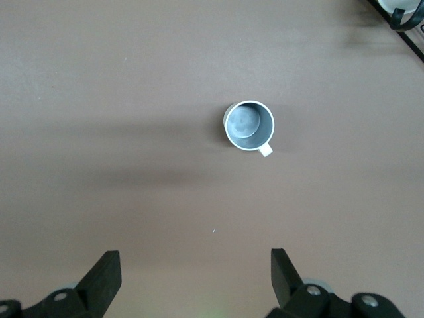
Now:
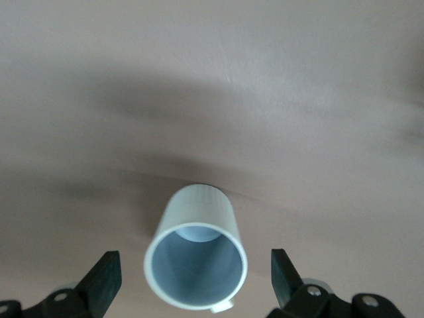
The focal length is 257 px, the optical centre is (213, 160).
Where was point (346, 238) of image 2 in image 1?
[331, 115]
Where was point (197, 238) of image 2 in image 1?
[245, 135]
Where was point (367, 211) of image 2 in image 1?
[338, 95]
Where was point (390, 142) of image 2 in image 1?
[339, 50]
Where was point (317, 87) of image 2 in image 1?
[289, 30]
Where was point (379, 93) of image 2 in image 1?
[324, 25]
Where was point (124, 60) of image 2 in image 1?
[186, 42]
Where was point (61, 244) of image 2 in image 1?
[168, 159]
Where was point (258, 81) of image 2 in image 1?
[257, 35]
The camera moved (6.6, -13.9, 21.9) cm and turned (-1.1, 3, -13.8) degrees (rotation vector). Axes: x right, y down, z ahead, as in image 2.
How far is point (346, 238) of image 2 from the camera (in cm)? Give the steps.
Match in image 1: (331, 115)
Lens distortion: small
With the camera's turn undone = (331, 115) rotated by (1.1, -3, 13.8) degrees = (323, 138)
Parallax in y = 138 - 238 = -100 px
Pixels from centre = 138 - 160 = -22 px
Depth = (focal length * move down - pixels from centre * move ahead) / parallax = (257 * (-13.9) - (-22) * 21.9) / (-100) = (-3572.3 - (-481.8)) / (-100) = -3090.5 / (-100) = 30.9 cm
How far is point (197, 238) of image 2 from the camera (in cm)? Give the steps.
Match in image 1: (245, 135)
Lens distortion: small
With the camera's turn undone = (245, 135) rotated by (1.1, -3, 13.8) degrees = (237, 137)
Parallax in y = 137 - 238 = -101 px
Pixels from centre = 137 - 160 = -23 px
Depth = (focal length * move down - pixels from centre * move ahead) / parallax = (257 * (-13.9) - (-23) * 21.9) / (-101) = (-3572.3 - (-503.7)) / (-101) = -3068.6 / (-101) = 30.4 cm
